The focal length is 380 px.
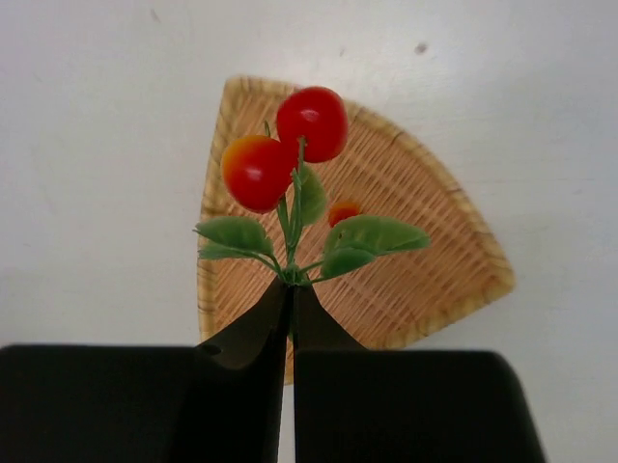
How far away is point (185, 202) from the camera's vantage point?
300 millimetres

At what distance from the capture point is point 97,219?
12.62 inches

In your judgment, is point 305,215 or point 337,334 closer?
point 337,334

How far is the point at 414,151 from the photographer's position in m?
0.243

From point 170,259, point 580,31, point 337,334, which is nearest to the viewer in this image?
point 337,334

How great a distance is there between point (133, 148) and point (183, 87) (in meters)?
0.064

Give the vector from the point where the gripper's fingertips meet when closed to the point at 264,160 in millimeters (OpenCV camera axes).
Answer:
(-12, -48, 8)

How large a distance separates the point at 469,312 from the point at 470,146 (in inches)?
4.34

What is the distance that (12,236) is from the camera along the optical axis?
34.3cm

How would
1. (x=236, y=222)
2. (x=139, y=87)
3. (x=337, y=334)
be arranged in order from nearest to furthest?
(x=337, y=334), (x=236, y=222), (x=139, y=87)

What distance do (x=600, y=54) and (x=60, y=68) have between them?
0.377 m

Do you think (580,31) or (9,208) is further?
(9,208)

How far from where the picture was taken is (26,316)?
14.33 inches

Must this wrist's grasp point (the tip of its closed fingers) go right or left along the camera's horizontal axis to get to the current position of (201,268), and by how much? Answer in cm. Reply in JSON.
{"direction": "left", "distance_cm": 7.1}

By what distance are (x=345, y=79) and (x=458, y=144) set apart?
88 mm

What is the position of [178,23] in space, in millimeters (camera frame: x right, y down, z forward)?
(-93, -152, 267)

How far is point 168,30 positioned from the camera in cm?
26.9

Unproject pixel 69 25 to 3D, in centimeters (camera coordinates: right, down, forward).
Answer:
(-18.1, -16.0, 28.1)

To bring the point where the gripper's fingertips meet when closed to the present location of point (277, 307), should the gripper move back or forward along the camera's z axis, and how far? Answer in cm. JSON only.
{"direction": "back", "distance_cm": 4.4}

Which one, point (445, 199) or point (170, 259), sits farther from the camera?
point (170, 259)

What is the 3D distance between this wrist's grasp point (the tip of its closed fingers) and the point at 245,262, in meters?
0.134

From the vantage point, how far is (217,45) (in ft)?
0.870

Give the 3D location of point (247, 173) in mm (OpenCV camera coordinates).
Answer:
(-26, -27, 157)

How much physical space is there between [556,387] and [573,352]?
0.031 metres

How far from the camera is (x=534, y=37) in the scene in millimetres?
230

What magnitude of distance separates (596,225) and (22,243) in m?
0.464

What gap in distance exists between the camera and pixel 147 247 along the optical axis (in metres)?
0.318
